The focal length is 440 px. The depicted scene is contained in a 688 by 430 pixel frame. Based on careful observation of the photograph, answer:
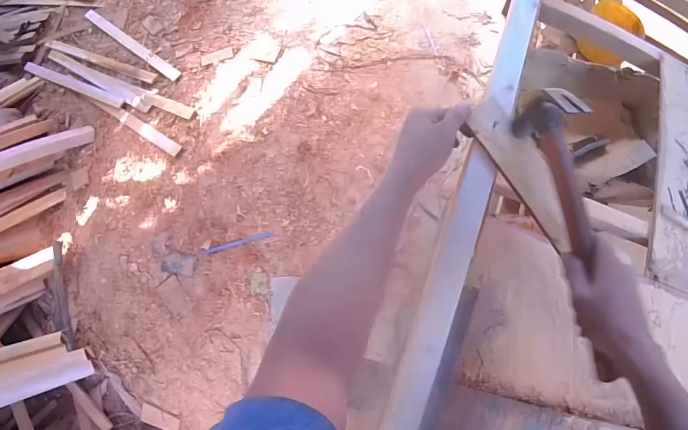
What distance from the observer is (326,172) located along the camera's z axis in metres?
1.499

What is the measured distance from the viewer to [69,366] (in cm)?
108.9

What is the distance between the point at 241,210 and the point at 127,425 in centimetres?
84.0

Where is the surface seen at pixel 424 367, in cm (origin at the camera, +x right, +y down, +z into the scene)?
(8.4, 16.2, 43.5)

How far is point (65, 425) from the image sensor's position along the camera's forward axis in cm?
115.6

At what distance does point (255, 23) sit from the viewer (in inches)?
66.67

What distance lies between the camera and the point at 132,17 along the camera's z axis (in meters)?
1.717

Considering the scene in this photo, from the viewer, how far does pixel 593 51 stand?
107.5cm

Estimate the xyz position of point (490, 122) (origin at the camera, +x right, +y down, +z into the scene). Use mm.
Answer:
(176, -118, 506)

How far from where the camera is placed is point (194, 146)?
1477 mm

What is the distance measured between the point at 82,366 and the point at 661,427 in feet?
4.802

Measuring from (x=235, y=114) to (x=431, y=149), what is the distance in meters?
1.227

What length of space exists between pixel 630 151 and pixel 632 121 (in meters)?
0.096

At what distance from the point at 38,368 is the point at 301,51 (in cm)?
143.9

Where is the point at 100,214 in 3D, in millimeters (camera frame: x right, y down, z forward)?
(-879, -30, 1380)

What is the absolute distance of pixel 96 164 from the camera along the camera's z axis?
1.444m

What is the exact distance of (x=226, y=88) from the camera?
1.567 metres
